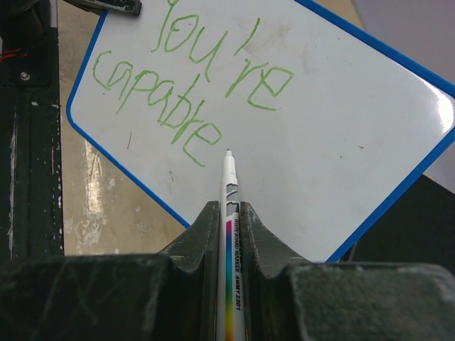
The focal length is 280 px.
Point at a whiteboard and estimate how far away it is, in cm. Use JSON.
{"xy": [330, 126], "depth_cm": 21.3}
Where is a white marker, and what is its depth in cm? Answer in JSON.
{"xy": [229, 303], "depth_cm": 9.1}
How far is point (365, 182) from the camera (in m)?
0.210
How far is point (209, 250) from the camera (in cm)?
8.4
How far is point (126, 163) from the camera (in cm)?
27.5
